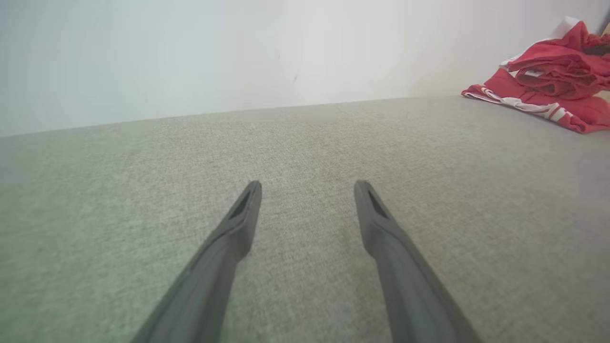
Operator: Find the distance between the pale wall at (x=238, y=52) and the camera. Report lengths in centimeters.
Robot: Close to 39.7 cm.
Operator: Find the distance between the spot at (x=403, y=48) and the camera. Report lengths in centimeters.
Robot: Close to 52.4 cm.
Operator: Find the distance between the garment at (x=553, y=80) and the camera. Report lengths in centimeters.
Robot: Close to 30.9 cm.
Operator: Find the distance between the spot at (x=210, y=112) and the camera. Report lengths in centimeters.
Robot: Close to 42.8 cm.
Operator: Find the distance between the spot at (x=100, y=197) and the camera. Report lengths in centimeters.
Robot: Close to 11.8 cm.
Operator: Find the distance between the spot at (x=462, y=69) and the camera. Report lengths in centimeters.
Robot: Close to 62.9 cm.
